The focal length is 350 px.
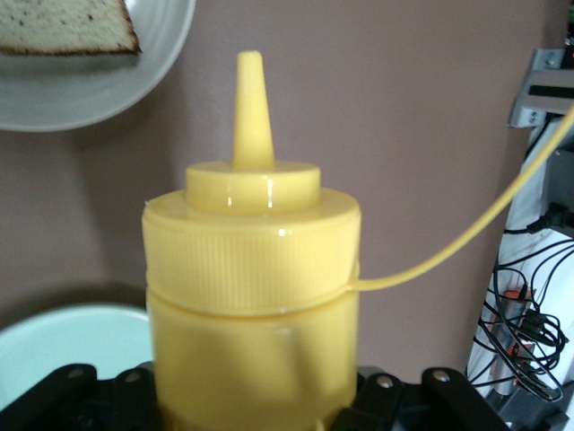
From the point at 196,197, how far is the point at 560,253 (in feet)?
2.107

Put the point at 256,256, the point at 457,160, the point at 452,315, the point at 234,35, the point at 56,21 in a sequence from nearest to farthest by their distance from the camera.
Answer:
the point at 256,256 → the point at 56,21 → the point at 234,35 → the point at 457,160 → the point at 452,315

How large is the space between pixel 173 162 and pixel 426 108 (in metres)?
0.243

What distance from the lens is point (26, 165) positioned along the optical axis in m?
0.234

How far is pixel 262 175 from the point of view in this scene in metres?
0.078

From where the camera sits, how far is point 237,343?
0.078m

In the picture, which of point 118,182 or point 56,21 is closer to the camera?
point 56,21

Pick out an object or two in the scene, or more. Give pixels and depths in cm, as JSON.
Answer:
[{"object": "thin yellow cap strap", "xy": [465, 242], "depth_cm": 42.8}]

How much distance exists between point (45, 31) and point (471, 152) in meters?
0.391

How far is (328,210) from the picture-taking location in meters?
0.199

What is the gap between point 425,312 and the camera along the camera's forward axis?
470 mm

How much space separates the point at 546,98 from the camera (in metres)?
0.347

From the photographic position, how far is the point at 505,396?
2.113 ft

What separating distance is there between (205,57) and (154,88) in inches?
1.69

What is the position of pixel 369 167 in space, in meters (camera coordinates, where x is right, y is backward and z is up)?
(0.079, -0.341, 0.049)

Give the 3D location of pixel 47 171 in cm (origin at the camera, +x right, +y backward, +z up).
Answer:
(-16.9, -23.9, 3.2)

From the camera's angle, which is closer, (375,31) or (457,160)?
(375,31)

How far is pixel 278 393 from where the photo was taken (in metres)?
0.082
